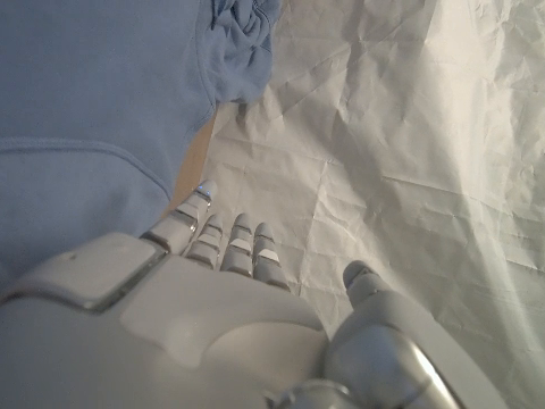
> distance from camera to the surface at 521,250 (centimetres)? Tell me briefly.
The distance from the camera to the surface at 521,250 is 54.6 cm.
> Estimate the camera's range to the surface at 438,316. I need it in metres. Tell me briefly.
The distance from the camera to the surface at 438,316 is 0.540 m.
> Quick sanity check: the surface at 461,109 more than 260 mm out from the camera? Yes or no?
Yes
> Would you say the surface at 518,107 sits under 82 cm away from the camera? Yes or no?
Yes
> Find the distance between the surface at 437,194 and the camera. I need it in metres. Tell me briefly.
The surface at 437,194 sits 0.510 m from the camera.
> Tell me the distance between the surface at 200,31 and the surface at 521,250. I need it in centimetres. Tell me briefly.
Between the surface at 200,31 and the surface at 521,250, the distance is 69.5 cm.
